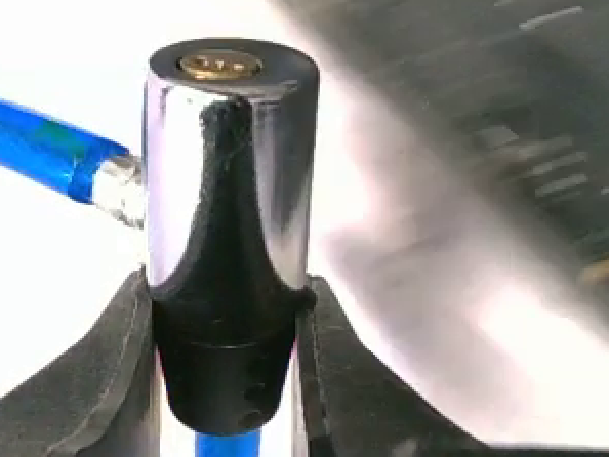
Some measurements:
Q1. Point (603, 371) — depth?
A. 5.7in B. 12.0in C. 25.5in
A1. A. 5.7in

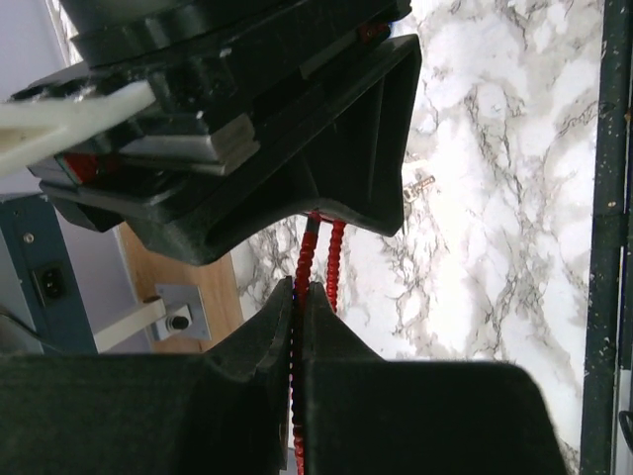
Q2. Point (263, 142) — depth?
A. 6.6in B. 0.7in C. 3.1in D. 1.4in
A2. C. 3.1in

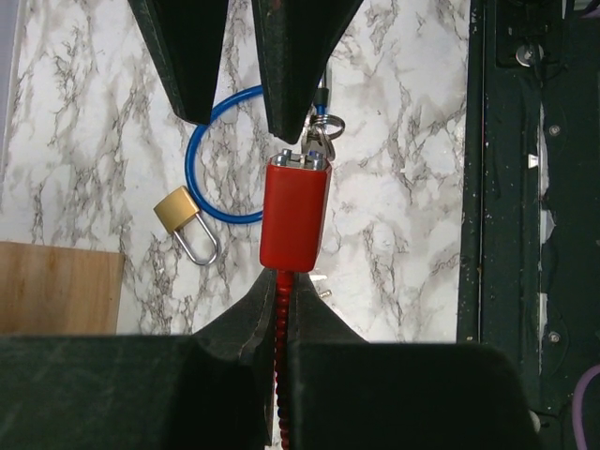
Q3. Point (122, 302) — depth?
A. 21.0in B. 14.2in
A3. A. 21.0in

